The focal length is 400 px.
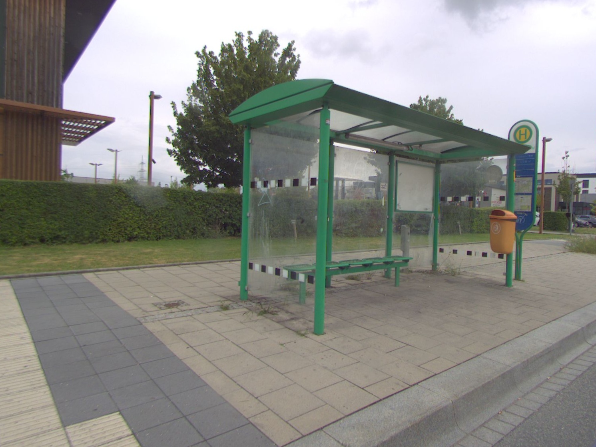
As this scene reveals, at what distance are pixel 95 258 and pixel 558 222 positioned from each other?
103 ft

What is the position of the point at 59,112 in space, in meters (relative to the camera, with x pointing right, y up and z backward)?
(-8.26, 3.70, -14.05)

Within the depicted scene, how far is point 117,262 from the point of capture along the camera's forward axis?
24.0 feet

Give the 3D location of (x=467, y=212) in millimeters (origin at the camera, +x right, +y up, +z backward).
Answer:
(8997, 549, -20677)

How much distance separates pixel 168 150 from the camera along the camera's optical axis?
12997mm

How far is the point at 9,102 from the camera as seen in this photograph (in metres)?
12.9

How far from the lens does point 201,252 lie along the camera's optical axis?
865 centimetres

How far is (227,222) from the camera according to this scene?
1240cm

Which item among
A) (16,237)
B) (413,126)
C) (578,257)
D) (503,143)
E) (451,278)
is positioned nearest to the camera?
(413,126)

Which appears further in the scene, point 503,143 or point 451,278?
point 451,278

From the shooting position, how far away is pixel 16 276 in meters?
6.01

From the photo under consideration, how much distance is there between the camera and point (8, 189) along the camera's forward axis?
8.77 meters

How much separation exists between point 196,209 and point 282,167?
3.01 m

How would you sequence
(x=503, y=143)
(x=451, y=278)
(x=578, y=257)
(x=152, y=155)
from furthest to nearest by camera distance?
(x=152, y=155)
(x=578, y=257)
(x=451, y=278)
(x=503, y=143)

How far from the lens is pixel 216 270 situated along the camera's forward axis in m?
7.09

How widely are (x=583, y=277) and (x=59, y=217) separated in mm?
11483

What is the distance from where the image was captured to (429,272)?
301 inches

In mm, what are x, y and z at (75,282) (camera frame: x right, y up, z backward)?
(-3161, -797, -5784)

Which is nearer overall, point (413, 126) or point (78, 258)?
point (413, 126)

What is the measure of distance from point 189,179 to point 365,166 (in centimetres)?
844

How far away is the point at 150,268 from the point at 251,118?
3.40 meters

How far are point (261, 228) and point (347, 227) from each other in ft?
13.0

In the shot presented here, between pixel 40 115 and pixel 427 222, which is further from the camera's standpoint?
pixel 427 222
